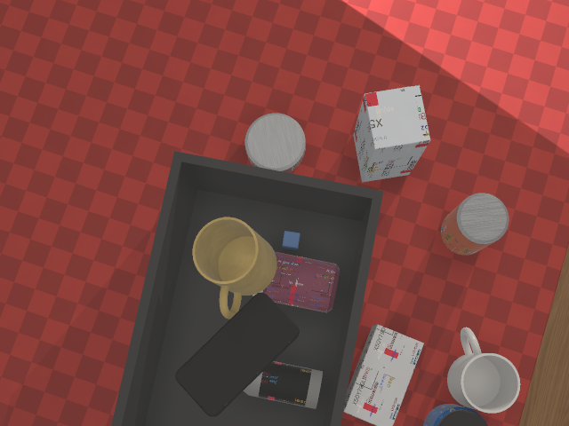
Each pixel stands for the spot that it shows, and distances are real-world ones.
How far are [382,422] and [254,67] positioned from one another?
532 mm

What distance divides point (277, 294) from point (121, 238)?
0.24m

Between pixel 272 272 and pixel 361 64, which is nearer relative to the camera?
pixel 272 272

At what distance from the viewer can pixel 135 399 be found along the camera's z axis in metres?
1.00

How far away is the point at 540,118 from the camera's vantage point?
1.18 meters

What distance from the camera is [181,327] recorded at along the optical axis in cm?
112.9

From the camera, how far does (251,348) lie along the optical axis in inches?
39.44

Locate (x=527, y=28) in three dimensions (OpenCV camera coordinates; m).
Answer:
(0.358, -0.272, 1.202)

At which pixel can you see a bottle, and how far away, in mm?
(287, 384), 1065 mm

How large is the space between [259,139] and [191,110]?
0.12 metres

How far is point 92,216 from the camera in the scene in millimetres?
1161

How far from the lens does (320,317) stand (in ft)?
3.71

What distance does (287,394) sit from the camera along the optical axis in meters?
1.07

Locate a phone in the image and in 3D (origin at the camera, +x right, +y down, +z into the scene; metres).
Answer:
(236,354), at (-0.058, 0.174, 1.002)

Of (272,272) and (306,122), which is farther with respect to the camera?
(306,122)

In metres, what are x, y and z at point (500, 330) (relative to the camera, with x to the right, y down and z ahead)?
(0.299, 0.162, 1.127)

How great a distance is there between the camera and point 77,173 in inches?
46.15

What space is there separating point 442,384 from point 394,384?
10.6 cm

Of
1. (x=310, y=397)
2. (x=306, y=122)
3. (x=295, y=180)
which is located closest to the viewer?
(x=295, y=180)
